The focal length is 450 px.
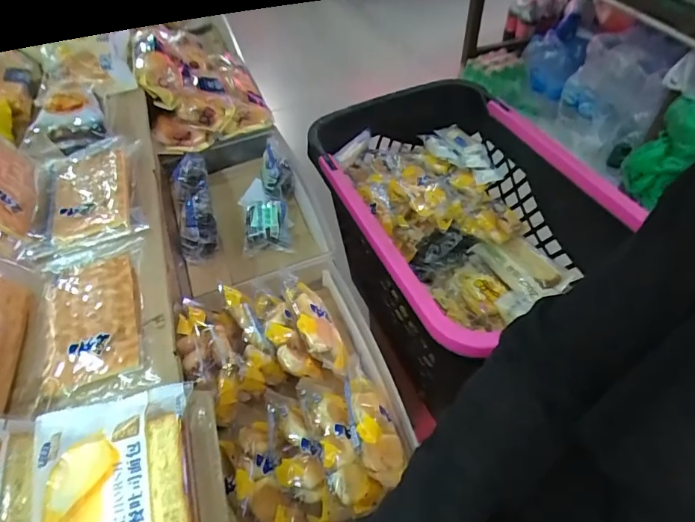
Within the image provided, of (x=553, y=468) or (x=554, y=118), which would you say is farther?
(x=554, y=118)

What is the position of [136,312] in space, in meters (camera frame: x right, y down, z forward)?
(-0.184, 0.045, 0.395)

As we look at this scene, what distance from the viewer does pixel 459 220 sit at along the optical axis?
0.854 metres

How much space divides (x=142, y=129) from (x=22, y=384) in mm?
360

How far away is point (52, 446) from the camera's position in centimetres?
30.2

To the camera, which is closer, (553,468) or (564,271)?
(553,468)

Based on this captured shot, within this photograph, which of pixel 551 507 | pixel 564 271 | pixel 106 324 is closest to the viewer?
pixel 551 507

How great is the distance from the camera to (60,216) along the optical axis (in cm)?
45.1

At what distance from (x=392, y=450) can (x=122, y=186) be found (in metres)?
0.378

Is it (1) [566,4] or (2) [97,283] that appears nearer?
(2) [97,283]

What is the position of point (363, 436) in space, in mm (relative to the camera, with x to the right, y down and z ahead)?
(14, 156, 404)

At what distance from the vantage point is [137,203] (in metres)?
0.495

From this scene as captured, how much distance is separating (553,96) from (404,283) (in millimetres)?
1777

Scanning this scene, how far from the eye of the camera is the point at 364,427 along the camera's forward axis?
1.337 ft

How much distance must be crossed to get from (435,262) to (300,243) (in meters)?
0.306

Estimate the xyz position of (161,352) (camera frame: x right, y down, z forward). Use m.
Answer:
(-0.153, 0.075, 0.373)

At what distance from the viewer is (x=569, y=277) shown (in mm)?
799

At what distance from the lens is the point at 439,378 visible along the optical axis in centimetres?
76.1

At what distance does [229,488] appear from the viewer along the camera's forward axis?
41.4 cm

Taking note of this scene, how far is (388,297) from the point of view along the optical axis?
0.857 m

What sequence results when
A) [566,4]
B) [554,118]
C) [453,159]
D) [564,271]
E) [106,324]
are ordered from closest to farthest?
[106,324] < [564,271] < [453,159] < [566,4] < [554,118]

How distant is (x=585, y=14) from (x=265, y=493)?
2190mm

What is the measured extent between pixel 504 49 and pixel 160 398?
2100 mm
